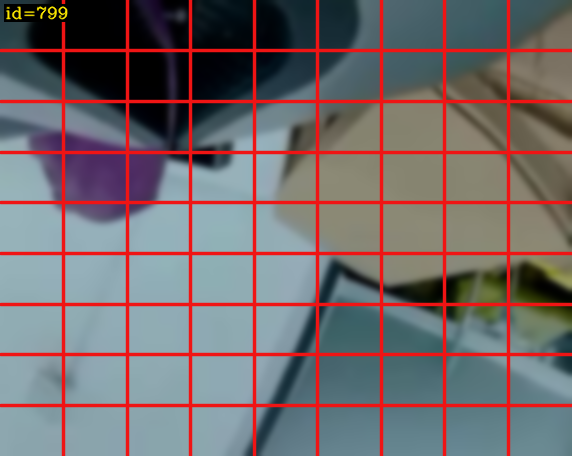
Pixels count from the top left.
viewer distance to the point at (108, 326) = 50.3 cm
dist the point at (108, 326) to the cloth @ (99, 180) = 45.0 cm
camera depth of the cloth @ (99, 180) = 16.9 cm
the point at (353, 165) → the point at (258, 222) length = 26.1 cm
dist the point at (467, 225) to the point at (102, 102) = 30.6 cm
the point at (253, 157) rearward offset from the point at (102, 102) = 37.3 cm
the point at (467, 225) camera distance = 29.5 cm
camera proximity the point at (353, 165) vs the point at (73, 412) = the point at (353, 165)
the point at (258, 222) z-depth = 54.0 cm
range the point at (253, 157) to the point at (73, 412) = 56.0 cm
